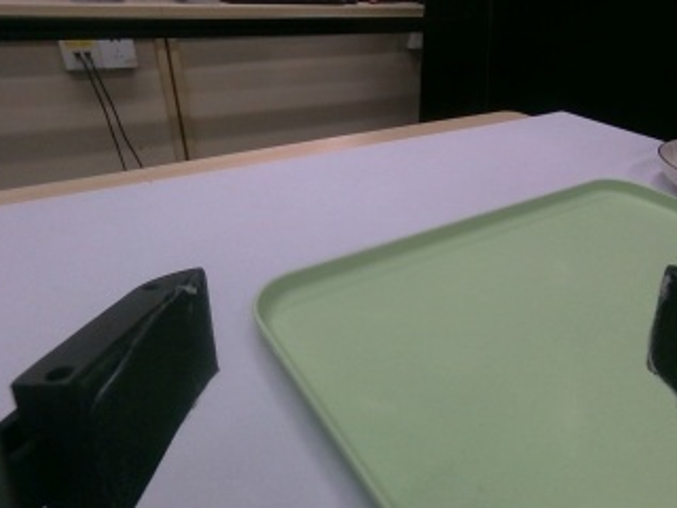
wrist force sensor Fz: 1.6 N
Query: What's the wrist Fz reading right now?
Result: The wrist Fz reading is 1.6 N.
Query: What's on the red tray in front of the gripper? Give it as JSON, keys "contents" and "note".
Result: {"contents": "nothing visible", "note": "the tray is green, not red"}
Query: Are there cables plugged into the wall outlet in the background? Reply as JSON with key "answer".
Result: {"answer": "yes"}
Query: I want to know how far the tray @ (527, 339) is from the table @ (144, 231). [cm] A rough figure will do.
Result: The direct distance between the tray @ (527, 339) and the table @ (144, 231) works out to 28 centimeters.
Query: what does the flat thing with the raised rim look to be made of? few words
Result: Probably plastic
